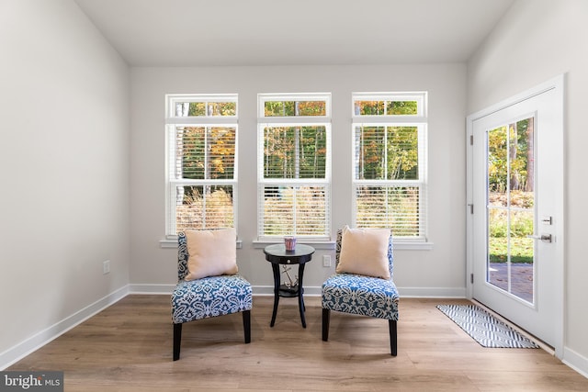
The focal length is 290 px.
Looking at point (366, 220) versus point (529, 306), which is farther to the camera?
point (366, 220)

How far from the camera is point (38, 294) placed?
2.21 meters

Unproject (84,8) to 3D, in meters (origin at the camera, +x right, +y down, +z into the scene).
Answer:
(-1.92, -1.73, 2.65)

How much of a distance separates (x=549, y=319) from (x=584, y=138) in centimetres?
135

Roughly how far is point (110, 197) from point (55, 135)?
850 millimetres

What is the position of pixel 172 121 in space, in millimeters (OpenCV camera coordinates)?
(-1412, -863, 3336)

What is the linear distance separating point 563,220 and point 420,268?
1444mm

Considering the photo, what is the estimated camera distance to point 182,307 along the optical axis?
2094 millimetres

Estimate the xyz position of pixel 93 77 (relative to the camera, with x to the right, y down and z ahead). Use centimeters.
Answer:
(-194, -115, 279)

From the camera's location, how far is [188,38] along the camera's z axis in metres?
2.95

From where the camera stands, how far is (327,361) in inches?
79.6

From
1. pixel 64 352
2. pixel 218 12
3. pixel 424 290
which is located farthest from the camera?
pixel 424 290

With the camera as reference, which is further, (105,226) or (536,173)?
(105,226)

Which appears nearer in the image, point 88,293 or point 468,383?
point 468,383

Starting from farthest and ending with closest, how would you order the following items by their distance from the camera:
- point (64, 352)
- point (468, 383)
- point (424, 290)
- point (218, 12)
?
point (424, 290)
point (218, 12)
point (64, 352)
point (468, 383)

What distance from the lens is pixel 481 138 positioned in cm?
295

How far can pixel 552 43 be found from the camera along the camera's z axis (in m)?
2.14

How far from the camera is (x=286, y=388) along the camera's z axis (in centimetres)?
175

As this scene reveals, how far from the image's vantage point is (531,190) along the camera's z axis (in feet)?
7.72

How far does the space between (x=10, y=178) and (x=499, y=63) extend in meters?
4.11

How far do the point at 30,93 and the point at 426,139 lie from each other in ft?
11.9

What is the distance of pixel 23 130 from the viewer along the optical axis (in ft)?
6.82

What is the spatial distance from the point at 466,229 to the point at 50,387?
3.77 m
